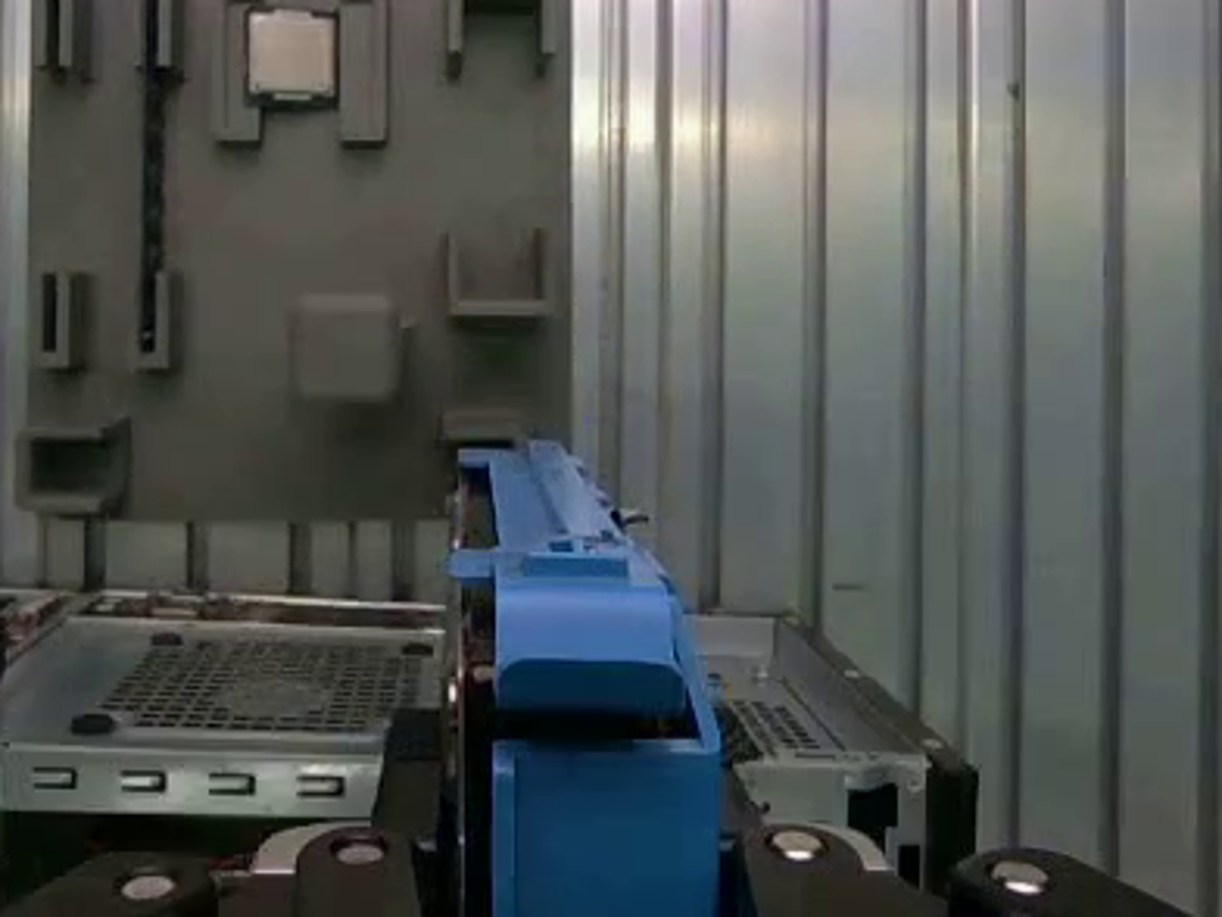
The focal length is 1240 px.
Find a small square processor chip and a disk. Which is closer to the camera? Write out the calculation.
Small square processor chip: at (282, 57), depth: about 46.6 cm
Disk: at (565, 747), depth: about 12.0 cm
Comparison: 12.0 < 46.6
Closer to the camera: disk
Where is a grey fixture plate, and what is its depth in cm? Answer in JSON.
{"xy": [303, 235], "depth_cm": 47.4}
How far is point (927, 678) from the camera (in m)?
0.484
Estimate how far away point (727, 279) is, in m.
0.486
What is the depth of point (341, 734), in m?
0.322
